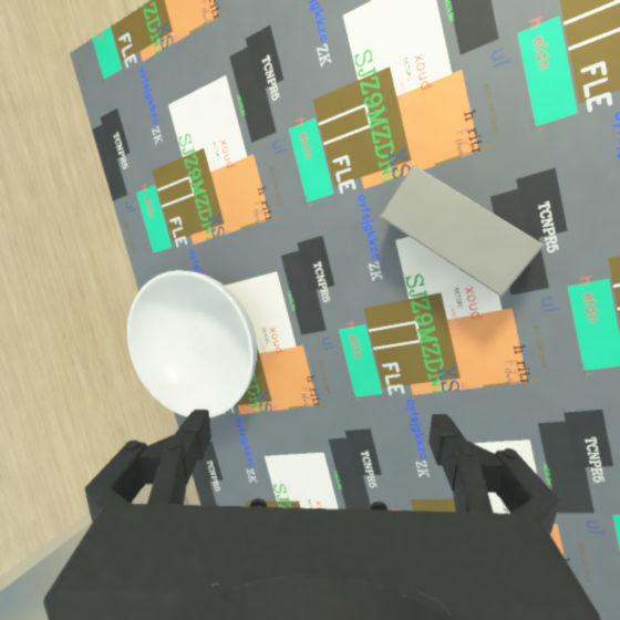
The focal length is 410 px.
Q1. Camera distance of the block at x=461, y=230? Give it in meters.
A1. 0.307 m

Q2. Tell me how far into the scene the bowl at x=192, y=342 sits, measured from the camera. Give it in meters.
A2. 0.474 m

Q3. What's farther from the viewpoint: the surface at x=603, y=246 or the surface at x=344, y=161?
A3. the surface at x=344, y=161

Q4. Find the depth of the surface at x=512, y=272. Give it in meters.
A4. 0.300 m

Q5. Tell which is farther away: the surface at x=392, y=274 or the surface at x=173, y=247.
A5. the surface at x=173, y=247

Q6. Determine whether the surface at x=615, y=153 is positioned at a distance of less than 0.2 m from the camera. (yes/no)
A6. no

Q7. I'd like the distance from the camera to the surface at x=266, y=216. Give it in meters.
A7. 0.416 m

